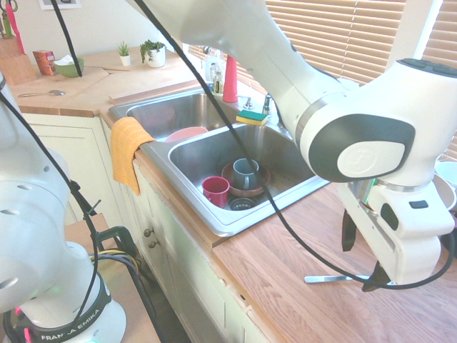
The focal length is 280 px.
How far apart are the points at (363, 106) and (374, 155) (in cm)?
5.1
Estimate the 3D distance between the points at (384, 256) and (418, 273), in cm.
4.5
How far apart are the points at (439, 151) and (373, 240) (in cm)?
15.4
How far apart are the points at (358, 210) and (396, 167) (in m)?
0.157
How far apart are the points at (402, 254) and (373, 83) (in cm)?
20.2
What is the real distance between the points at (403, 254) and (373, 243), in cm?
7.3
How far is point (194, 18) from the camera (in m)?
0.211
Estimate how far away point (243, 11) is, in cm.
23.1
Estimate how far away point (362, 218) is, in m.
0.430
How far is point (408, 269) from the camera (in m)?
0.334
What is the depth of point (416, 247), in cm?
32.6
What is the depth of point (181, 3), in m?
0.199
